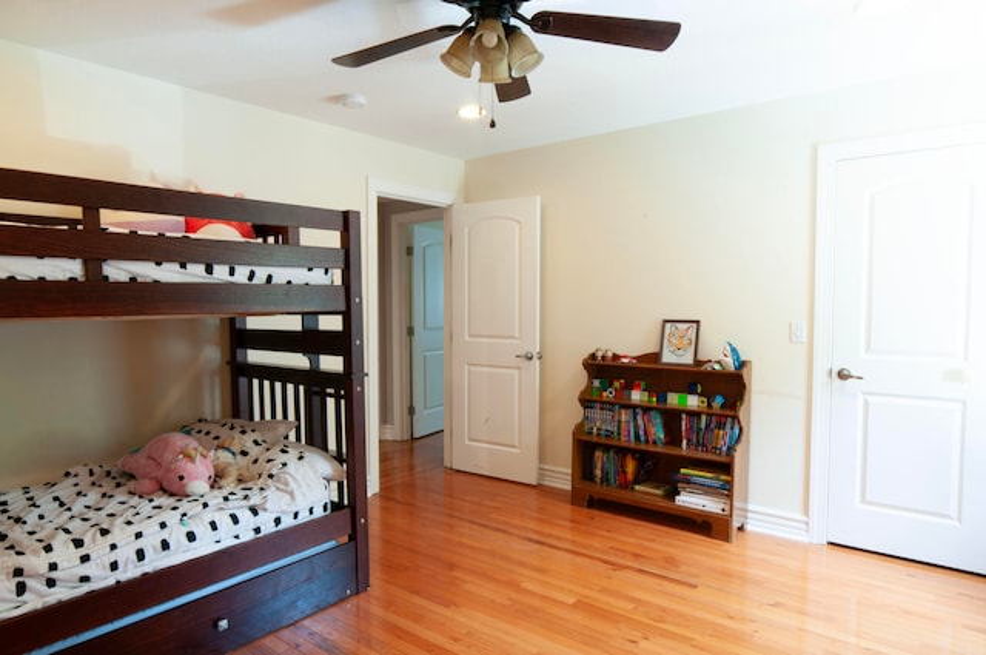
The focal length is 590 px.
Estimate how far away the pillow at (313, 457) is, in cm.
247.5
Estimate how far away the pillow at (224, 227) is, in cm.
237.7
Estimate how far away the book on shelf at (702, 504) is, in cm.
315.2
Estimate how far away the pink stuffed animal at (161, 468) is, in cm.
229.7
